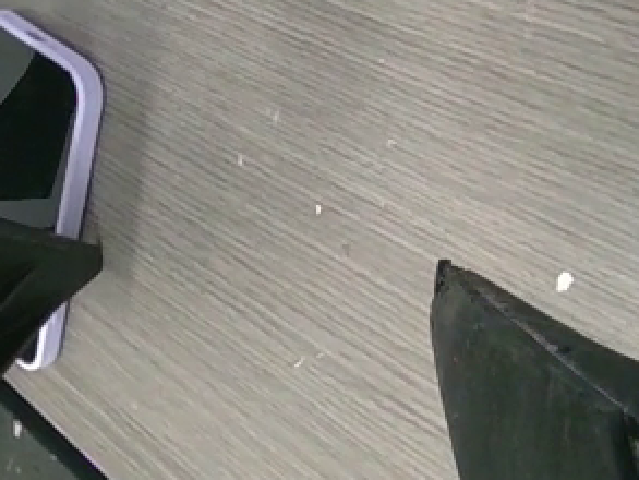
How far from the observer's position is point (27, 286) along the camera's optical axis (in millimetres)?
344

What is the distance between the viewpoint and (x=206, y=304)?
34.7 centimetres

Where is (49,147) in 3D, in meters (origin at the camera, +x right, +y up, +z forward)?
(-0.111, 0.038, 0.371)

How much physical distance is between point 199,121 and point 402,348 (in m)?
0.104

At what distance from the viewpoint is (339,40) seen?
0.280 metres

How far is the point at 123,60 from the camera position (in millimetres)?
341

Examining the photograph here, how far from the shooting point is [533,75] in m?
0.246

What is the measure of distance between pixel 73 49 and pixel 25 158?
5.4 centimetres

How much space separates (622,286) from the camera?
0.810 ft

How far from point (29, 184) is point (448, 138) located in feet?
0.640

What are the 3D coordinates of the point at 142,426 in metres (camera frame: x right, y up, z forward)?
(-0.075, -0.077, 0.392)

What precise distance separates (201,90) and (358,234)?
0.077 meters

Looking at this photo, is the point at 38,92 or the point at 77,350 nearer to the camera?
the point at 38,92

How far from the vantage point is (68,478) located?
440 mm

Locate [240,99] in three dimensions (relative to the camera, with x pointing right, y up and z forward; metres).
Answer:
(-0.027, 0.047, 0.310)

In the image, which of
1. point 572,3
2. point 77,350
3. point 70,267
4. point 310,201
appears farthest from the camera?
point 77,350

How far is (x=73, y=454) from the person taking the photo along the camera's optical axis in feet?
1.435

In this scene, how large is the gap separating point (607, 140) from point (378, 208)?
2.85 inches

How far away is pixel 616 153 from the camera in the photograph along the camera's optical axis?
238 millimetres

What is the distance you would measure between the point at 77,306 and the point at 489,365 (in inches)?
11.91

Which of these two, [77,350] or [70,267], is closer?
[70,267]

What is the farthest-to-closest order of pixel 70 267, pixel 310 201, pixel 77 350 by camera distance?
1. pixel 77 350
2. pixel 70 267
3. pixel 310 201
